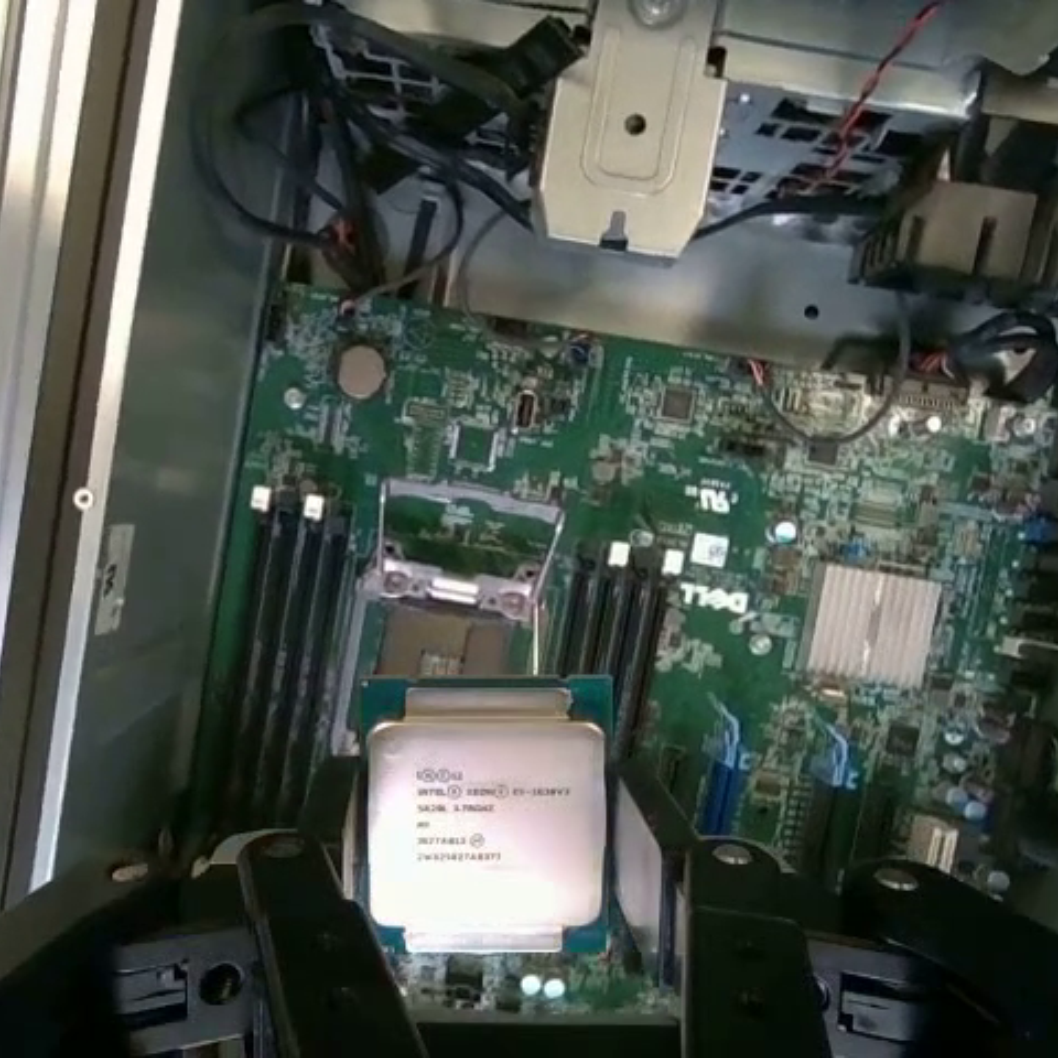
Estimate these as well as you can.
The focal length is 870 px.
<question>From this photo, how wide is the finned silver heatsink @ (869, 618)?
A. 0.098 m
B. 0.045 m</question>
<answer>B</answer>
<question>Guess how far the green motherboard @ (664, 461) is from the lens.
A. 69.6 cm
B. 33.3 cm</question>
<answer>B</answer>
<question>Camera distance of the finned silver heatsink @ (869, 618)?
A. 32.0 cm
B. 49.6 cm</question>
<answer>A</answer>
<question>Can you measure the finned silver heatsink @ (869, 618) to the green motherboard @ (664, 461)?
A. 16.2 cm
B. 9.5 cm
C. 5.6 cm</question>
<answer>B</answer>
